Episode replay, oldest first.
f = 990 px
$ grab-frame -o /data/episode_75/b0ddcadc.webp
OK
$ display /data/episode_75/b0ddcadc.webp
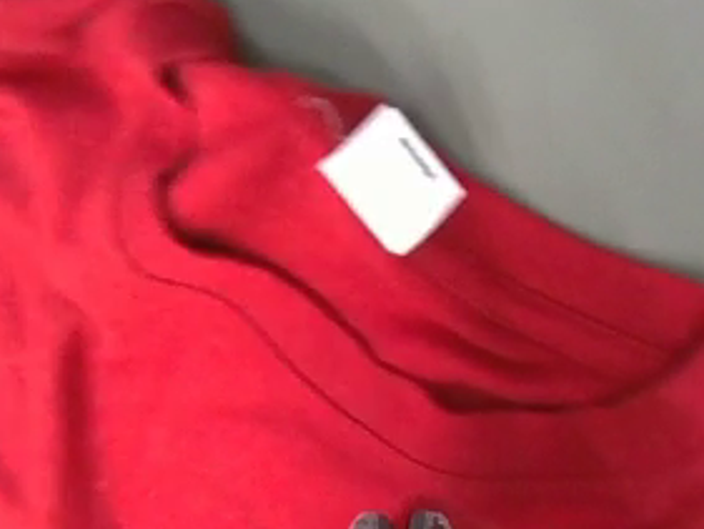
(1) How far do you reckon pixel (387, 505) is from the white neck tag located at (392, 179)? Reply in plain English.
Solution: As the crow flies, pixel (387, 505) to the white neck tag located at (392, 179) is 0.090m.
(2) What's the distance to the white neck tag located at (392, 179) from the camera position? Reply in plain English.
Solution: The white neck tag located at (392, 179) has a depth from the camera of 0.221m.
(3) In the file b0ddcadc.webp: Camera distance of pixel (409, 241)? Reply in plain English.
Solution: From the lens, pixel (409, 241) is about 0.222m away.
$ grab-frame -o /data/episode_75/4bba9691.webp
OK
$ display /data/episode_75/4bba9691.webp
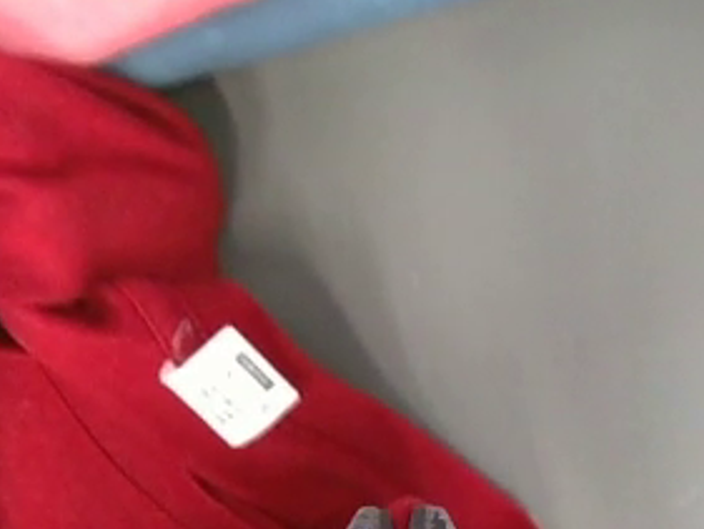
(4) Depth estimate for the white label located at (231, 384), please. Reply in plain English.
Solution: The depth of the white label located at (231, 384) is 0.224m.
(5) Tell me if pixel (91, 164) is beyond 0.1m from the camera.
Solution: yep
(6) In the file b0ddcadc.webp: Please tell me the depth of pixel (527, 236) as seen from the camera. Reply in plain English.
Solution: The depth of pixel (527, 236) is 0.229m.
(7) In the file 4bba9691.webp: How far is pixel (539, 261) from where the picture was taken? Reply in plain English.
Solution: The image puts pixel (539, 261) at a depth of 0.250m.
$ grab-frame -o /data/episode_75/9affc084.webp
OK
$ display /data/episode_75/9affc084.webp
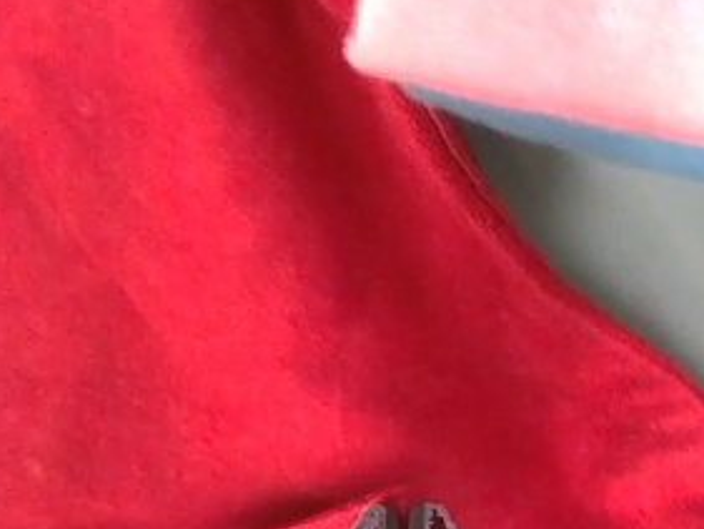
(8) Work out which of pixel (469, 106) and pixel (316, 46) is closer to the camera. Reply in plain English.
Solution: Out of pixel (469, 106) and pixel (316, 46), closest to the camera is pixel (469, 106).
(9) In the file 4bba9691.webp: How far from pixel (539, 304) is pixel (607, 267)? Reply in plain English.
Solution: The direct distance between pixel (607, 267) and pixel (539, 304) works out to 0.019m.
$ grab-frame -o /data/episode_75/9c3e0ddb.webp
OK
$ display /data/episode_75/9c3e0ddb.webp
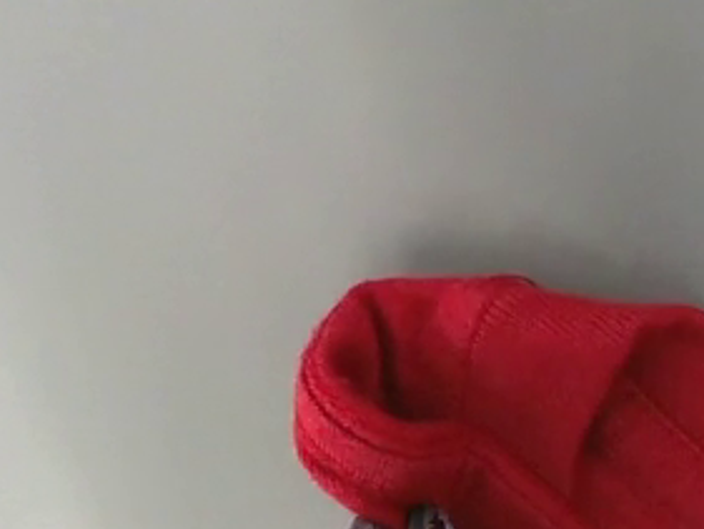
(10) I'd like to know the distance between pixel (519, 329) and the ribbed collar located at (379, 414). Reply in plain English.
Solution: Between pixel (519, 329) and the ribbed collar located at (379, 414), the distance is 0.022m.
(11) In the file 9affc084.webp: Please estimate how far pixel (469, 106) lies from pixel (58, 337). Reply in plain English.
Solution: The estimated distance from pixel (58, 337) to pixel (469, 106) is 0.084m.
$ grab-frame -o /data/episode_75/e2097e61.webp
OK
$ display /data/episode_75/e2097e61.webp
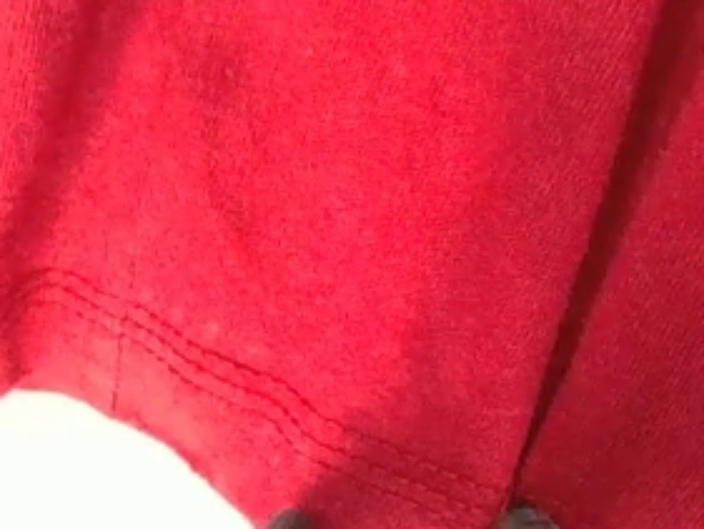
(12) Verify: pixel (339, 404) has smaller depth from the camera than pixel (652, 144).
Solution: nope
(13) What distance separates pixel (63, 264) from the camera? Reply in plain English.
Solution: Relative to the camera, pixel (63, 264) sits at a depth of 0.154m.
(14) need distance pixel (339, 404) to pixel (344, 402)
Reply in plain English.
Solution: Going straight from pixel (339, 404) to pixel (344, 402) covers 0.001m.
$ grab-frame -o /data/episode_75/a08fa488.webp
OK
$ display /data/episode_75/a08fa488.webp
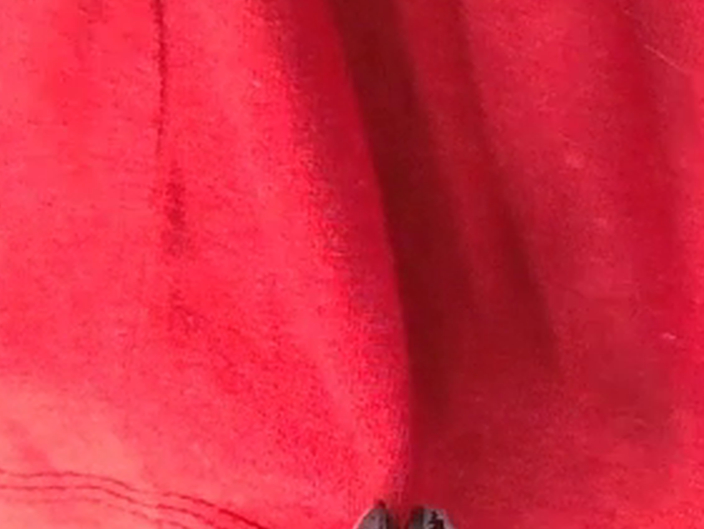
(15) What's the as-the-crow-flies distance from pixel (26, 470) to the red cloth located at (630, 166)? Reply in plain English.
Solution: In the real scene, pixel (26, 470) and the red cloth located at (630, 166) are separated by 0.126m, point to point.
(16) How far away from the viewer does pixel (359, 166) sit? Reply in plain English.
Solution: Pixel (359, 166) is at a depth of 0.146m.
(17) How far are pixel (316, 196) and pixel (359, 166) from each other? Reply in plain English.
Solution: The segment joining pixel (316, 196) and pixel (359, 166) has a length of 0.008m.
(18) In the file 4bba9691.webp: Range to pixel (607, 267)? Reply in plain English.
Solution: The image puts pixel (607, 267) at a depth of 0.247m.
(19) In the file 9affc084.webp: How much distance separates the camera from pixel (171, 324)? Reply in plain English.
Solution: From where the picture was taken, pixel (171, 324) is about 0.159m away.
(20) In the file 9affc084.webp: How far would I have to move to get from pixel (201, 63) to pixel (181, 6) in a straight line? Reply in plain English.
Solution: Taking depth into account, pixel (201, 63) and pixel (181, 6) are 0.009m apart.
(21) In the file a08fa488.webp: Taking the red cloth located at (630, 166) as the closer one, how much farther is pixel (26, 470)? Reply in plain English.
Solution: The difference in camera distance, pixel (26, 470) minus the red cloth located at (630, 166), is 0.054m.
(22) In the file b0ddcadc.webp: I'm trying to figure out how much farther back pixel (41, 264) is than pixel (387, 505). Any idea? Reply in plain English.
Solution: Pixel (41, 264) is farther from the camera than pixel (387, 505) by 0.048m.
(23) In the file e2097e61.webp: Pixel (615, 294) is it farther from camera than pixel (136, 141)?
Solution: nope
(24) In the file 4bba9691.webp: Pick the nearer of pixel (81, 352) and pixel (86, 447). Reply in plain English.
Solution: Looking at pixel (81, 352) and pixel (86, 447), what sits nearer the lens is pixel (81, 352).
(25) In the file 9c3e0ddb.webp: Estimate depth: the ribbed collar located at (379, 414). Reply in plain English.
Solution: The depth of the ribbed collar located at (379, 414) is 0.134m.
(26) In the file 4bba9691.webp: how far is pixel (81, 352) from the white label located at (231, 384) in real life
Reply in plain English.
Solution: Pixel (81, 352) lies at a distance from the white label located at (231, 384) of about 0.036m.
